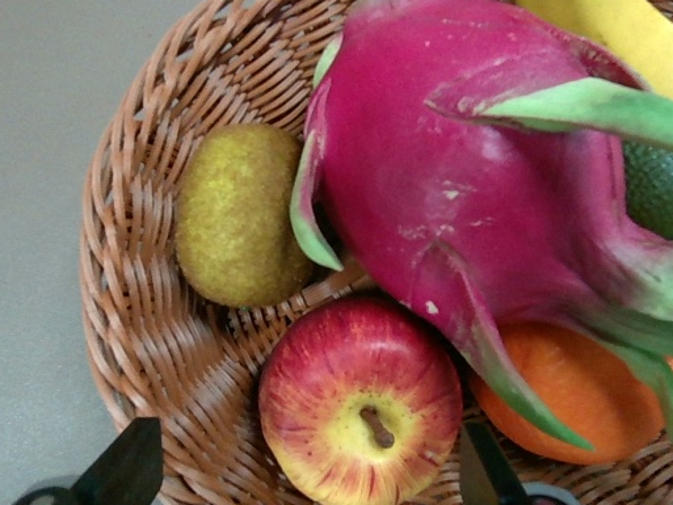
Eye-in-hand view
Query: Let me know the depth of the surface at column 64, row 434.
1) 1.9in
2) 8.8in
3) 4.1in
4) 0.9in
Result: 2
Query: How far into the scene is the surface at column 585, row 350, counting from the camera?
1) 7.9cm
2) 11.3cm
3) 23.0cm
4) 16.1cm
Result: 4
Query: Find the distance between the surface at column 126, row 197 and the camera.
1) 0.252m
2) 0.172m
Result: 2
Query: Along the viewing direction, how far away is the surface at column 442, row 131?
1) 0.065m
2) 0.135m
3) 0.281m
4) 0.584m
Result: 2
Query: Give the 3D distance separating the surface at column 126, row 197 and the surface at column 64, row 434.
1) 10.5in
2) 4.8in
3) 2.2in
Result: 2
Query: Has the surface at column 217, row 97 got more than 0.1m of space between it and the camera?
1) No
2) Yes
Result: 2
